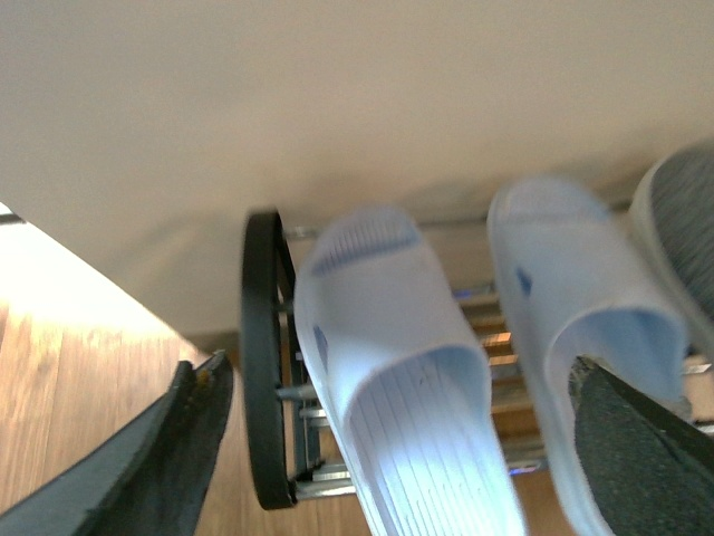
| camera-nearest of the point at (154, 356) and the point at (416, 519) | the point at (416, 519) |
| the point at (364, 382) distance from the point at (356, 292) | 5.0 cm |
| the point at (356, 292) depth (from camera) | 24.2 cm |
